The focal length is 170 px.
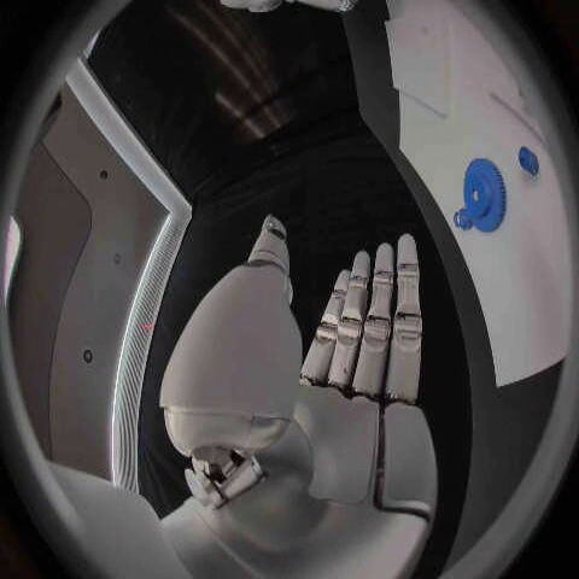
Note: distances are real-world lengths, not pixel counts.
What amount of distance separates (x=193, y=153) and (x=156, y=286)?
100.7cm

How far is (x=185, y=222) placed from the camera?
1.42 m

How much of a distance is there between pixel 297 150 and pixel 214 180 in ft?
2.76

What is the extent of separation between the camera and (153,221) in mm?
1197

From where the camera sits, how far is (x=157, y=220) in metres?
1.23

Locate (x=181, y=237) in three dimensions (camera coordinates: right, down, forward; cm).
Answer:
(-110.9, -42.5, 139.0)

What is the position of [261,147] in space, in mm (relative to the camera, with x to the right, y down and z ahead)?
(-240, -889, 1081)

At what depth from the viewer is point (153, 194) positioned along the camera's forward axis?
3.831 feet

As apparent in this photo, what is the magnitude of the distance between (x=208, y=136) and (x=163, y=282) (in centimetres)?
109.5

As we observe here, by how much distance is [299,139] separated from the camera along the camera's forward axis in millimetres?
970

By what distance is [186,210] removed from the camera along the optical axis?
1427mm

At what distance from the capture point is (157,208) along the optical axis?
3.995 ft

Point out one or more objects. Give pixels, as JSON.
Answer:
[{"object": "gear", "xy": [485, 194]}]

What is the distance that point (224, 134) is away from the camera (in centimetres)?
97.0
